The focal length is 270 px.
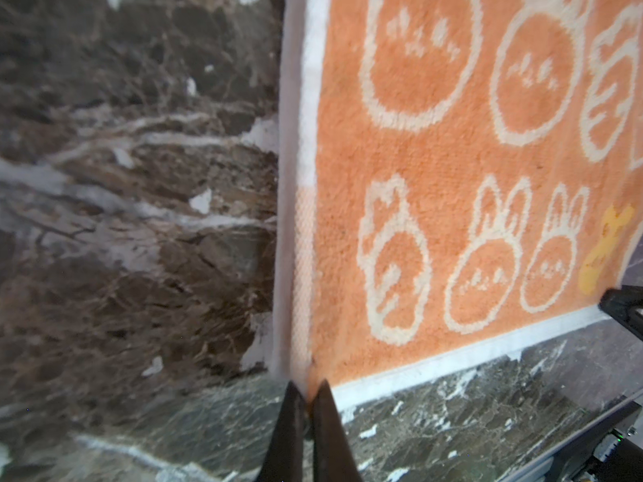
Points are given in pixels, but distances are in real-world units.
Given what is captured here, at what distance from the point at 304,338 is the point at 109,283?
0.059m

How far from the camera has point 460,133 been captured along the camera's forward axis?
0.100 metres

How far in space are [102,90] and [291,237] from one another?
2.22 inches

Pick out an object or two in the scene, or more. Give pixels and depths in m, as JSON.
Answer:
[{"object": "orange towel", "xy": [473, 188], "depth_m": 0.112}]

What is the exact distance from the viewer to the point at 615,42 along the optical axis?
12.9 centimetres

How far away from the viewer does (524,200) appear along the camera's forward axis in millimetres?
131

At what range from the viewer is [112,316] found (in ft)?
0.243

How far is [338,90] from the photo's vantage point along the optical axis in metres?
0.075

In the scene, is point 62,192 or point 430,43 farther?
point 430,43

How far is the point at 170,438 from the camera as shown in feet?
0.310

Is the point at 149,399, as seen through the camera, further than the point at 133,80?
Yes

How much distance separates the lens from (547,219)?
146mm

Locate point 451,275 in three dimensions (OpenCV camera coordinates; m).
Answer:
(0.057, 0.014, 0.123)

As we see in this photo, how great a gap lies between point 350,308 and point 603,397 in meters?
0.416

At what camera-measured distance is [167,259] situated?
7.6 centimetres

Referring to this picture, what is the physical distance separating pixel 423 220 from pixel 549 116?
0.244 ft

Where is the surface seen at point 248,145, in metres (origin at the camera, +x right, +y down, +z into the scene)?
(-0.021, -0.026, 0.077)
